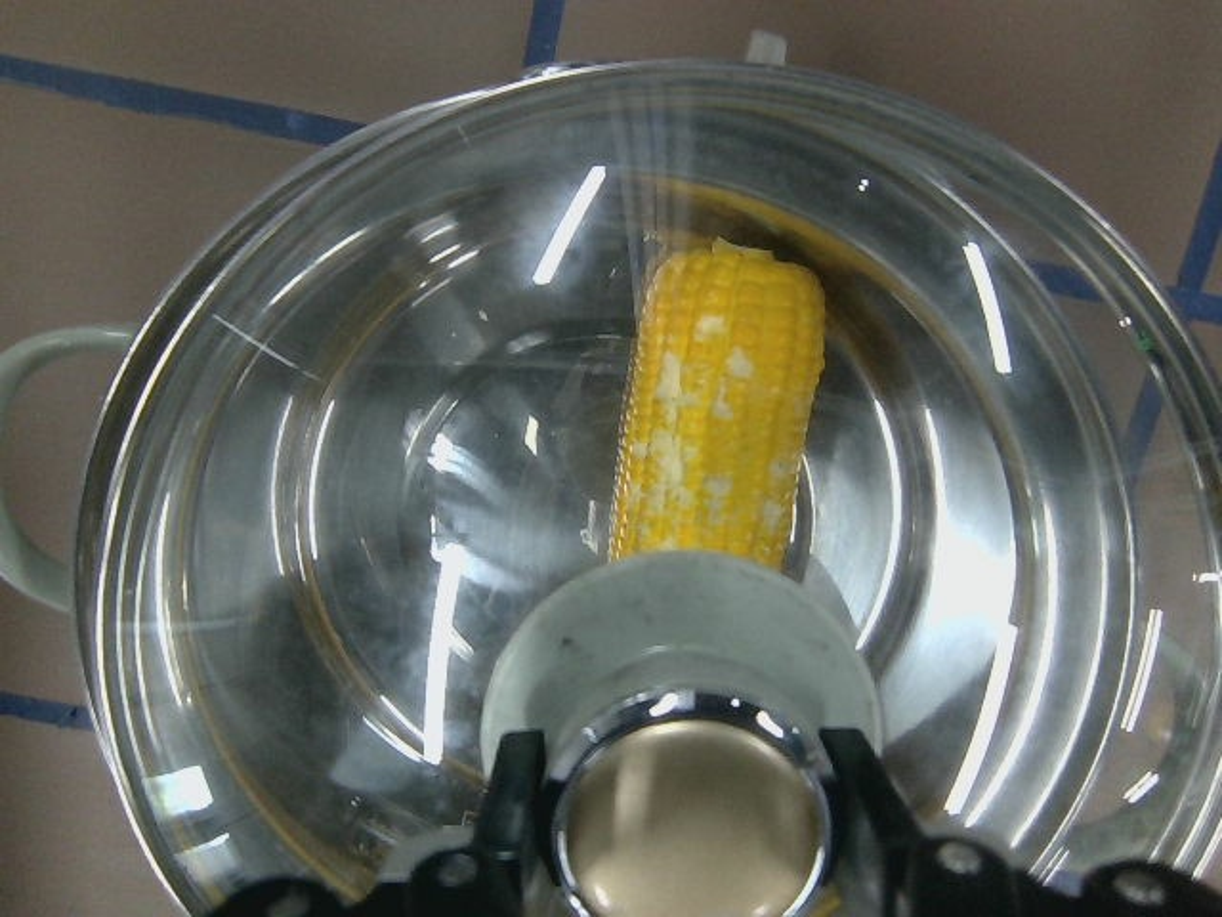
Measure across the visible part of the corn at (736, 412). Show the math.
True size ≈ 5.0 cm
Edges: (628, 392), (806, 426)
Size in pixels = sqrt((806 - 628)^2 + (426 - 392)^2) = 181 px
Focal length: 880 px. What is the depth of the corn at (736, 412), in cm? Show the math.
Depth = focal length * true size / size in pixels = 880 * 5.0 / 181 = 24.3 cm
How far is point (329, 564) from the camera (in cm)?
27.4
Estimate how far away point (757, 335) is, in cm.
22.3
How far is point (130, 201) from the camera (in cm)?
31.0
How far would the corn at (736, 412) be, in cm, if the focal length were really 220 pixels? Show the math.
Depth = focal length * true size / size in pixels = 220 * 5.0 / 181 = 6.1 cm
